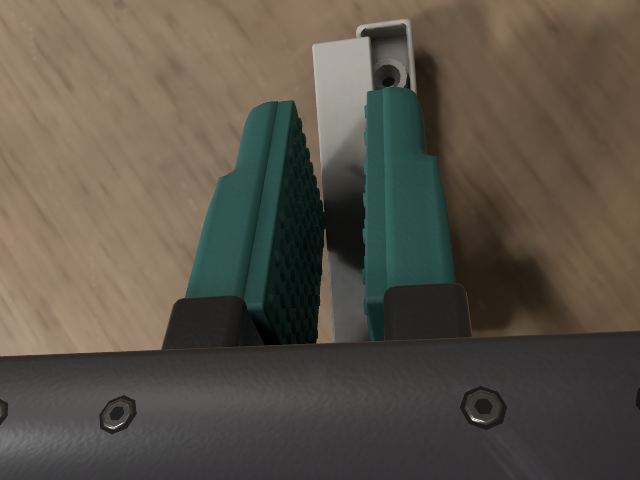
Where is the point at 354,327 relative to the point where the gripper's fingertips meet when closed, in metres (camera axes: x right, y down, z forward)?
(0.003, 0.040, 0.012)

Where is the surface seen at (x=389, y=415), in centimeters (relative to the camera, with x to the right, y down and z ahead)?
(0.8, 1.9, 6.2)

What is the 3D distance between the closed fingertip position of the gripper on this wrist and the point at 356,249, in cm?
2.4

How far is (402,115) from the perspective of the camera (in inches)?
4.17

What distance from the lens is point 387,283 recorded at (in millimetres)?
81

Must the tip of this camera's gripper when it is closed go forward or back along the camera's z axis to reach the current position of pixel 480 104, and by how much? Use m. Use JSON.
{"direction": "forward", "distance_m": 0.031}

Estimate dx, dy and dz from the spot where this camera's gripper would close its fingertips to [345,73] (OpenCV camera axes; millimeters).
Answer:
(1, -24, 12)

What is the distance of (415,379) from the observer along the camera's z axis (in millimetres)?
64

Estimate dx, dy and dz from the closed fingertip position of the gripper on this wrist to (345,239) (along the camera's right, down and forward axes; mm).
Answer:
(1, 18, 12)

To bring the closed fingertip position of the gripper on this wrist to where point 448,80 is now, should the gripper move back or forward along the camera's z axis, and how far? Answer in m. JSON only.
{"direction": "forward", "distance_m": 0.033}

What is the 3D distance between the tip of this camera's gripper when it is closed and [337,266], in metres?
0.03

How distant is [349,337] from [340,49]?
2.88 inches

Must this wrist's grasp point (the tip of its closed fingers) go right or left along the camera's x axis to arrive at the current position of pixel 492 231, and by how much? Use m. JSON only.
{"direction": "right", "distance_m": 0.044}

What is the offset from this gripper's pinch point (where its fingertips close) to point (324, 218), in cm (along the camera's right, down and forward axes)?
(-0.4, 1.3, 1.0)

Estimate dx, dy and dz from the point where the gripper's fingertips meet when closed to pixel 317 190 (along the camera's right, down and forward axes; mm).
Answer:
(-6, 6, 4)

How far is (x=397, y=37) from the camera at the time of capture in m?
0.16

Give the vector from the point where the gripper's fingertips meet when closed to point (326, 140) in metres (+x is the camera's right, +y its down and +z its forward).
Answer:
(-0.004, -0.007, 0.013)

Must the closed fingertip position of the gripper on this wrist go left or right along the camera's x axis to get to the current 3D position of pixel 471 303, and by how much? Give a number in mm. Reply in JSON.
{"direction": "right", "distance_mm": 38}
